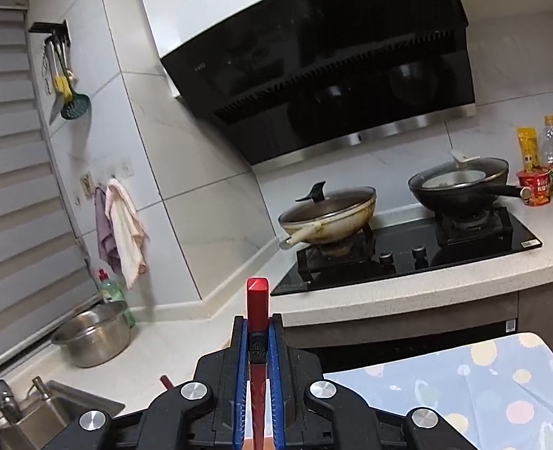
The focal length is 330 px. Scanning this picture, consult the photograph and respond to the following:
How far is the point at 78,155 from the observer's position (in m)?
0.945

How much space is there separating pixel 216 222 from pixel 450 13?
95.5 cm

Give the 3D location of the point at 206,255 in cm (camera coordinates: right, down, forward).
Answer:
(-21.2, 9.0, 97.4)

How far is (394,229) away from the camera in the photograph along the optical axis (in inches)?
43.90

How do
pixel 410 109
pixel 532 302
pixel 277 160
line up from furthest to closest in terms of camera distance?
pixel 277 160 > pixel 410 109 > pixel 532 302

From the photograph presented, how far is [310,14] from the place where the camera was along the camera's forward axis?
75.1 cm

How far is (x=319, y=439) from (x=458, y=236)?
0.921 m

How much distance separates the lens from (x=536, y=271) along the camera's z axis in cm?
53.8

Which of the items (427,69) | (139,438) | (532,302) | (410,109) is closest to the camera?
(139,438)

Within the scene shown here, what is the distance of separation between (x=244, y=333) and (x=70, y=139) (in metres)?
1.135

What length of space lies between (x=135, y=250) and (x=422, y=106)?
1.027m

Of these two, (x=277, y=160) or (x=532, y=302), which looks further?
(x=277, y=160)

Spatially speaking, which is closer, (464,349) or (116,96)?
(464,349)

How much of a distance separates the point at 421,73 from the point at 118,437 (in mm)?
1114

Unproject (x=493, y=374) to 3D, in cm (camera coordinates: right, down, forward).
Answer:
(36.7, 23.9, 41.7)

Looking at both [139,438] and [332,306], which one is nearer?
[139,438]

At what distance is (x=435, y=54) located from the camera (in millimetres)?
830

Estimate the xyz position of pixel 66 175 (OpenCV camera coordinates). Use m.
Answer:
(-0.746, -0.189, 0.997)

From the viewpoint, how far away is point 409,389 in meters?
0.472

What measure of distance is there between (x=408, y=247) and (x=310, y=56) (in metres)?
0.618

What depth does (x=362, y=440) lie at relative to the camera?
0.059 meters

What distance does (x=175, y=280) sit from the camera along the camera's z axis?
3.020 feet

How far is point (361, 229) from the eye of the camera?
42.33 inches
